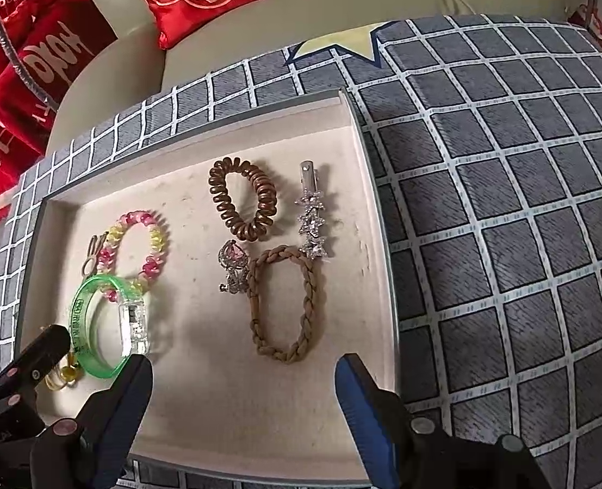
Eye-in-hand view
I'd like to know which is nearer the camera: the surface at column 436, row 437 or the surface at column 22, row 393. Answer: The surface at column 436, row 437 is nearer the lens.
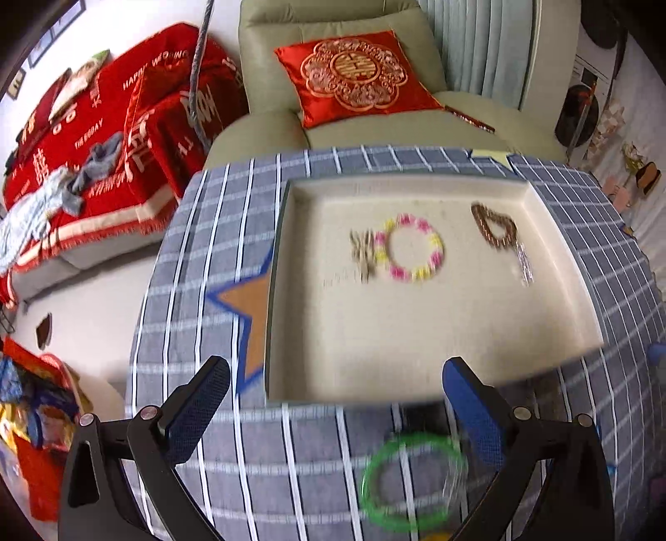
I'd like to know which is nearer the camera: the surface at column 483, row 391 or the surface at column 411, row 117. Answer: The surface at column 483, row 391 is nearer the lens.
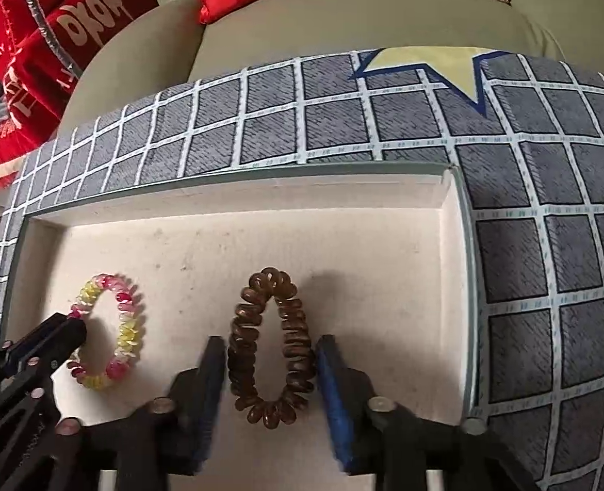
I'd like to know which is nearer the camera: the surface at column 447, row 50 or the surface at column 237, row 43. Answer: The surface at column 447, row 50 is nearer the lens.
